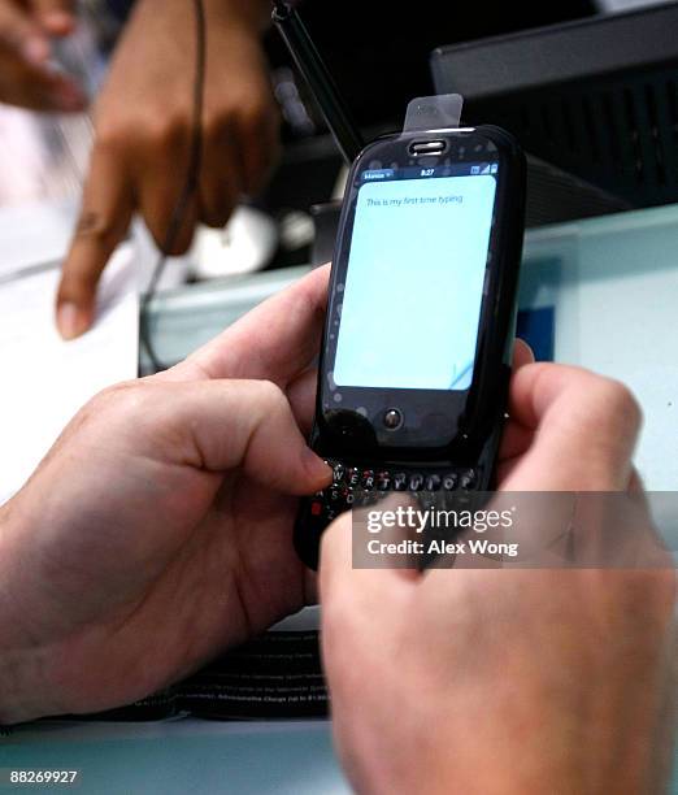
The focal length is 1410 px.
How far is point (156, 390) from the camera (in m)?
0.39
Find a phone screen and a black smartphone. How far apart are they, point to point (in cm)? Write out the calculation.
Phone screen: at (416, 278), depth ≈ 40.7 cm
Black smartphone: at (420, 321), depth ≈ 40.3 cm
Gap in the image plane ≈ 1.3 cm
Depth gap = 40.7 - 40.3 = 0.4 cm
Total distance = √(gap in the image plane² + depth gap²) = √(1.3² + 0.4²) = 1.4 cm
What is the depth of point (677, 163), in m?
0.46
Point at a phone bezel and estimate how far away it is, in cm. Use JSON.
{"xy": [495, 316], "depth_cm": 39.0}
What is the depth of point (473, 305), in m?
0.39
